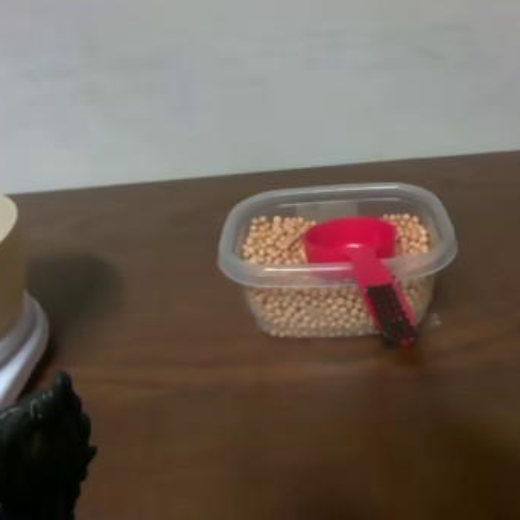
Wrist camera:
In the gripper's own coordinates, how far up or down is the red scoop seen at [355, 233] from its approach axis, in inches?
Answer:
down: 2.8 in
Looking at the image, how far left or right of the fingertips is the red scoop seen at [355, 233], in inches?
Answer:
right: 1.0 in
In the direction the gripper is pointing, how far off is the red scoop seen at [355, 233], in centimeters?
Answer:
25.7 cm
